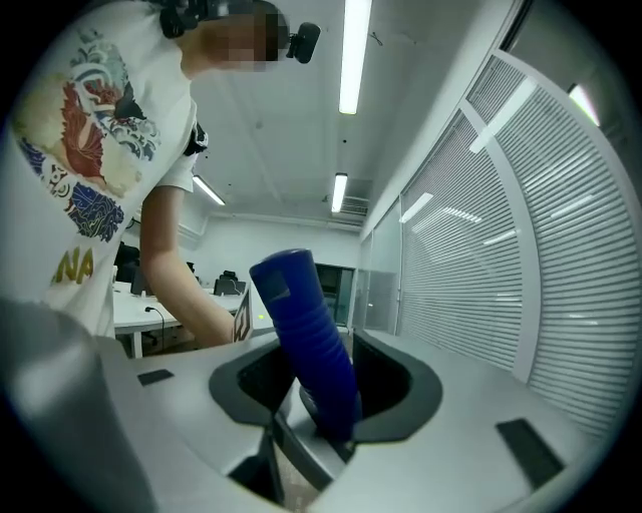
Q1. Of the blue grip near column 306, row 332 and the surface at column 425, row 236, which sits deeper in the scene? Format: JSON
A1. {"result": "surface at column 425, row 236"}

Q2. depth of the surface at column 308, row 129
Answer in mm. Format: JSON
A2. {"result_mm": 2389}

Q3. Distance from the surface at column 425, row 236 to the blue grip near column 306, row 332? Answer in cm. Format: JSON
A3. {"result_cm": 160.2}

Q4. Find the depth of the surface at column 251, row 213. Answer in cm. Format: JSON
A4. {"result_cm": 467.7}

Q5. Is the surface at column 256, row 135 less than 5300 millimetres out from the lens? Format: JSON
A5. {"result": true}

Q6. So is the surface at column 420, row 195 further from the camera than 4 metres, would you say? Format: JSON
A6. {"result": false}

